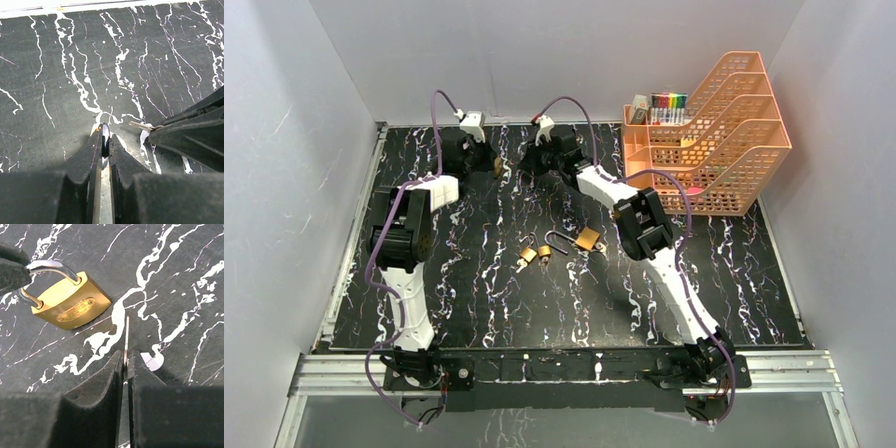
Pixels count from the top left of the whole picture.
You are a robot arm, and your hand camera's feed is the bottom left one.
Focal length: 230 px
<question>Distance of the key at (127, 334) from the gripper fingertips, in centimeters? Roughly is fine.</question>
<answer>about 3cm</answer>
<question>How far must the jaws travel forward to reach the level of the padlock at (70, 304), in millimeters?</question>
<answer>about 37mm</answer>
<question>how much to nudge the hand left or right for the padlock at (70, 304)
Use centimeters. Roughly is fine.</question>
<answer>left by 4cm</answer>
